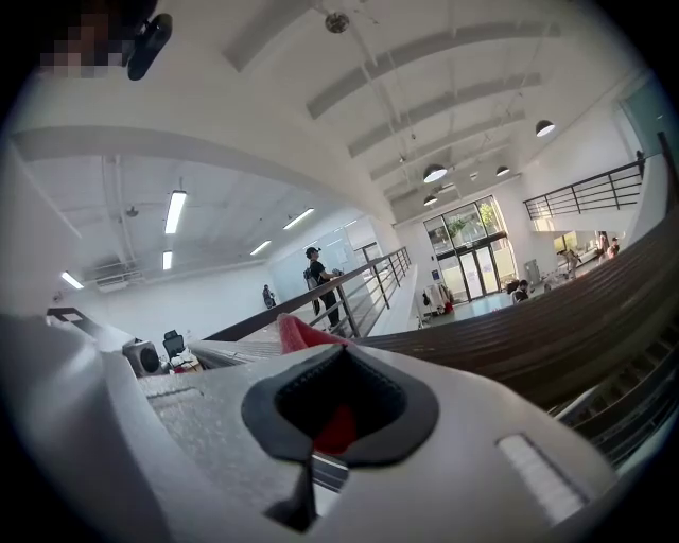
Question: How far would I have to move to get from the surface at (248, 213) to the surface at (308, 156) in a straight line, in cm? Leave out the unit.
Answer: 336.7

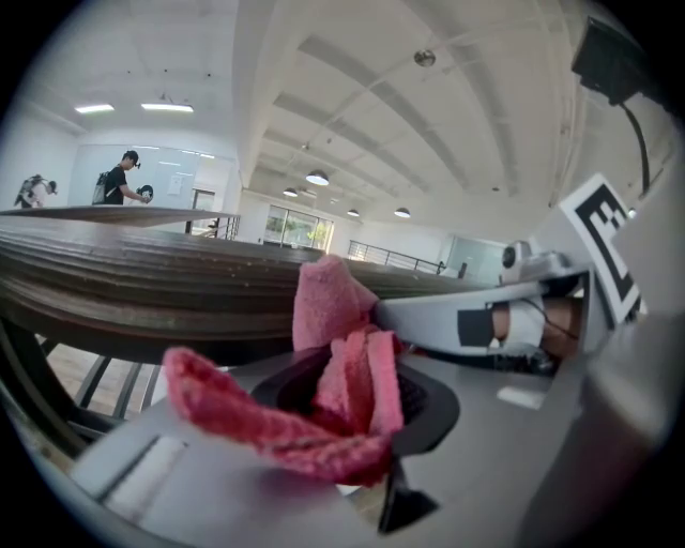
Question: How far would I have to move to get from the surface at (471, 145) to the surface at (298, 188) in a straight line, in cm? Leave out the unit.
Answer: 568.4

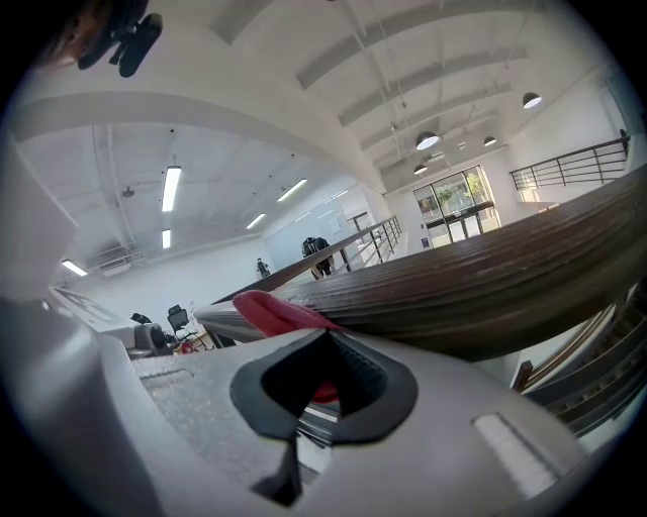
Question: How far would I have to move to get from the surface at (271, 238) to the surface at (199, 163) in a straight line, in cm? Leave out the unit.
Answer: 390.9

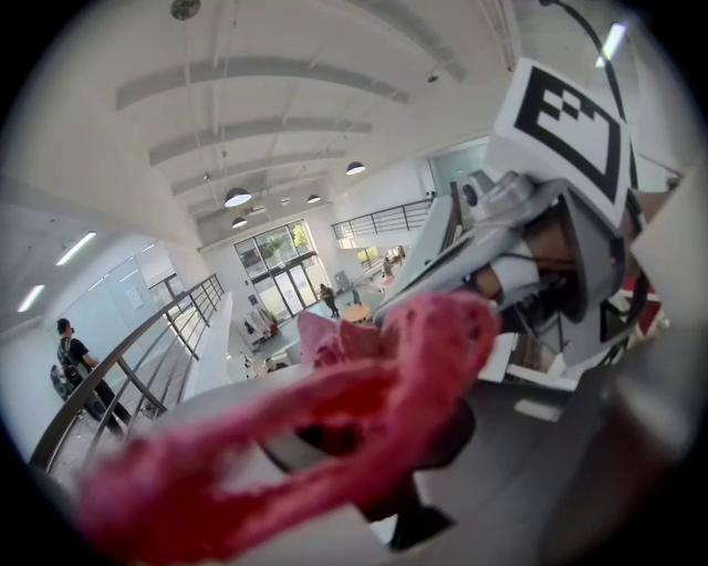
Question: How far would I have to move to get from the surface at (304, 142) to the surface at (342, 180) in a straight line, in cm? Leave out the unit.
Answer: 243.4

